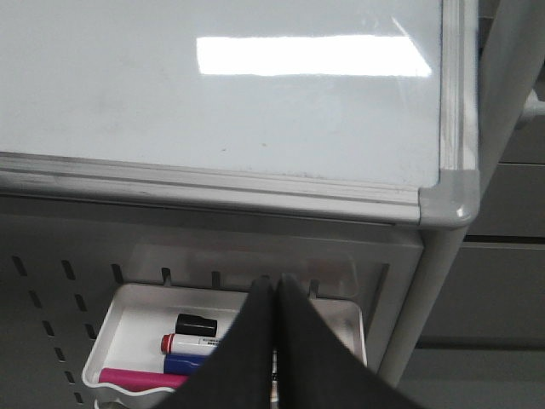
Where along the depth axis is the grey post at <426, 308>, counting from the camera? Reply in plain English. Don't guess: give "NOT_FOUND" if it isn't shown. The grey post at <426, 308> is at a depth of 32 centimeters.
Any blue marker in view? yes
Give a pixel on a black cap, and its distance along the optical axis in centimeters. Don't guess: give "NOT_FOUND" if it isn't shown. <197, 324>, 34 centimeters
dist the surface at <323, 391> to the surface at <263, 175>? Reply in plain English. The surface at <263, 175> lies at a distance from the surface at <323, 391> of about 17 centimeters.
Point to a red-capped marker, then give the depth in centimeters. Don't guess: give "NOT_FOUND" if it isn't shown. <189, 343>, 32 centimeters
